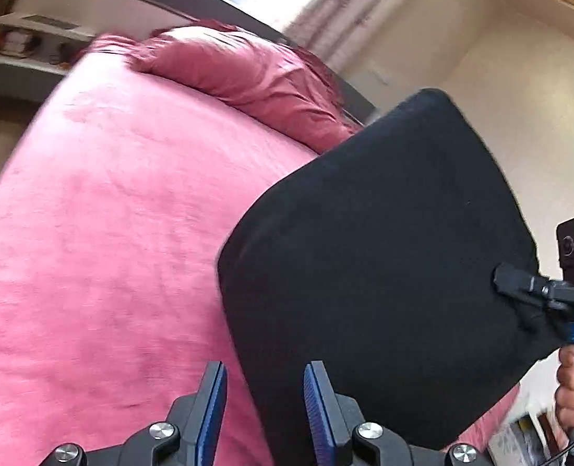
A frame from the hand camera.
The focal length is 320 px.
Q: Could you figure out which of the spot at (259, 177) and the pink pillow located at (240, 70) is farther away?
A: In this photo, of the spot at (259, 177) and the pink pillow located at (240, 70), the more distant one is the pink pillow located at (240, 70).
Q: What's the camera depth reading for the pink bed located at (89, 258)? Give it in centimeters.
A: The pink bed located at (89, 258) has a depth from the camera of 26.5 cm.
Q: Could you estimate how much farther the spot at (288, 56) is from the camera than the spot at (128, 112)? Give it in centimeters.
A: Relative to the spot at (128, 112), the spot at (288, 56) is further back by 71.4 cm.
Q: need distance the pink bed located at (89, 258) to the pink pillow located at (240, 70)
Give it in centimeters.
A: A straight line from the pink bed located at (89, 258) to the pink pillow located at (240, 70) would be 95.5 cm long.
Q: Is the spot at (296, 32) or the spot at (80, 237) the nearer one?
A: Between the spot at (296, 32) and the spot at (80, 237), the one closer to the camera is the spot at (80, 237).
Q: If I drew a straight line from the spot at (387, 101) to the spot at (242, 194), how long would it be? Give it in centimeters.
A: The vector from the spot at (387, 101) to the spot at (242, 194) has a length of 210.4 cm.
